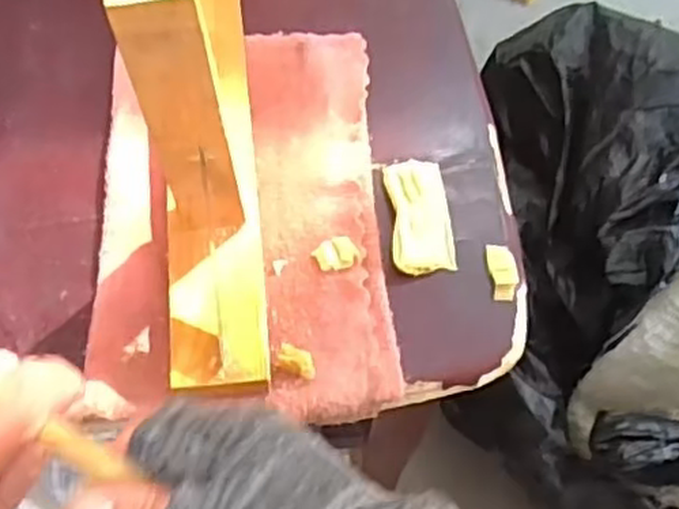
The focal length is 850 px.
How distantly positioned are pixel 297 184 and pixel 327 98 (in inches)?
2.42

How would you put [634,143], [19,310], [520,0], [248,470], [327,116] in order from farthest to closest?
1. [520,0]
2. [634,143]
3. [327,116]
4. [19,310]
5. [248,470]

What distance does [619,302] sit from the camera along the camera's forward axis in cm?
67.0

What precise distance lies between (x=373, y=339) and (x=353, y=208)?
75 millimetres

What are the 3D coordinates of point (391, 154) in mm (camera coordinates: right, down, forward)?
(29, -56, 481)

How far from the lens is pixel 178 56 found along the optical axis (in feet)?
1.048

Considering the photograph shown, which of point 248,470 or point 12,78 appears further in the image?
point 12,78

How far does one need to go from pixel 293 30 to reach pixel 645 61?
1.068ft

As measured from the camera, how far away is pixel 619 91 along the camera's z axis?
0.691 metres

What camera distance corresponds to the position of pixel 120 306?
0.428 meters

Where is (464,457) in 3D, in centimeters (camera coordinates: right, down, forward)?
(12.9, 20.9, 88.0)

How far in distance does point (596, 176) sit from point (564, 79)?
4.92 inches

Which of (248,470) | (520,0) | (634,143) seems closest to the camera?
(248,470)

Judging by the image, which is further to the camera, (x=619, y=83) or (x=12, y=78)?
(x=619, y=83)

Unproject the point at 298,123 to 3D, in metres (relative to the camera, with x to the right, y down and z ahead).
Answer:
(-0.023, -0.075, 0.487)

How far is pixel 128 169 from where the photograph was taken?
46.1 cm

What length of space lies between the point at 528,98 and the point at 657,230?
0.200 metres

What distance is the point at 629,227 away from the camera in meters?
0.664

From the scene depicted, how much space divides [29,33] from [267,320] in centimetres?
24.6

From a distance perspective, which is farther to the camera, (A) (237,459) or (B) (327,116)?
(B) (327,116)

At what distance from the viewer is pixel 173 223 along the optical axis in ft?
1.412

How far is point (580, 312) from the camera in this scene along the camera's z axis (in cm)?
68.5

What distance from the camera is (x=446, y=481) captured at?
34.94 inches
